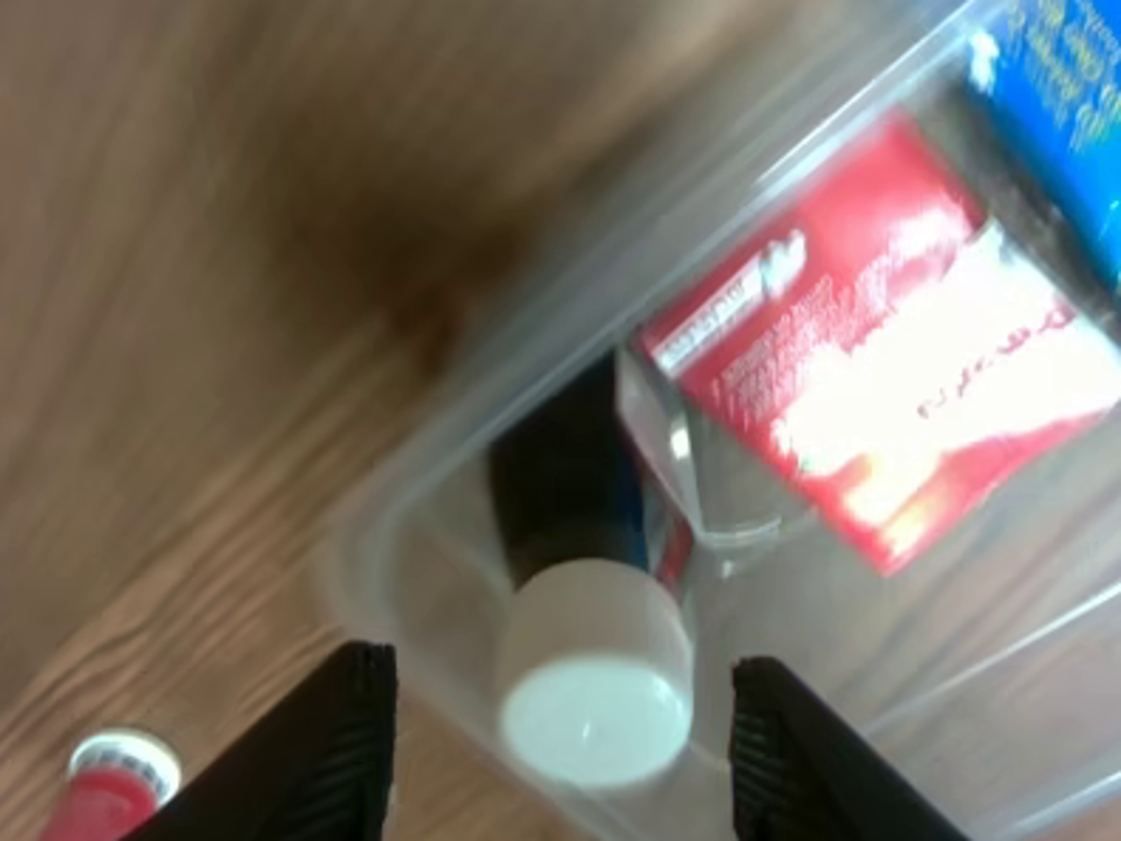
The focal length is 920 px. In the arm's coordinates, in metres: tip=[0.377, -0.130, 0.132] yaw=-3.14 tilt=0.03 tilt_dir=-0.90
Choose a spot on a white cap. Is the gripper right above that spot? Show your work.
White cap: at (595, 649)
Spot straight below the gripper: (565, 258)
Offset right in the image ~ 0.006 m
Offset up in the image ~ -0.020 m
Image right, in the arm's axes = (cos(yaw), sin(yaw)) = (cos(-3.14), sin(-3.14)) = (-1.000, -0.002)
Image up, in the arm's axes = (-sin(yaw), cos(yaw)) = (0.002, -1.000)
Move = offset right * image right + offset up * image up = 0.006 * (-1.000, -0.002) + (-0.020) * (0.002, -1.000) = (-0.006, 0.020) m
New position = tip + move = (0.377, -0.130) + (-0.006, 0.020) = (0.371, -0.110) m
Distance to move = sqrt((-0.006)**2 + 0.020**2) = 0.021 m
Lined up (within 0.02 m)? 0.021 >= 0.02, so no
